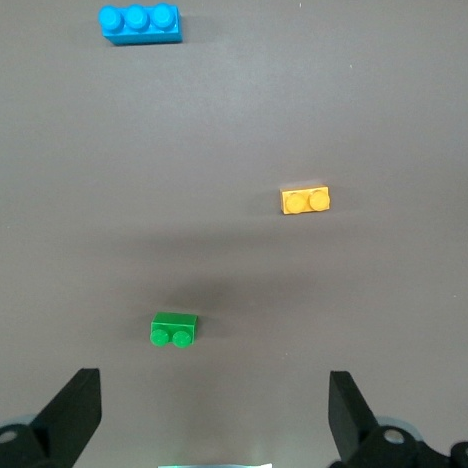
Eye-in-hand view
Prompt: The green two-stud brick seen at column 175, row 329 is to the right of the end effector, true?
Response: no

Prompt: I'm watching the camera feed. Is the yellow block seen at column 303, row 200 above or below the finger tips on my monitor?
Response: above

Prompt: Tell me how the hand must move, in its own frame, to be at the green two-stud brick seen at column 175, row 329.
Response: 3.4 in left; 4.5 in down; 15.5 in forward

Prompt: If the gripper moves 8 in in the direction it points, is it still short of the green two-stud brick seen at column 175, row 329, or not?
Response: yes

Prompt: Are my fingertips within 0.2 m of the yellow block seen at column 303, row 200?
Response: no

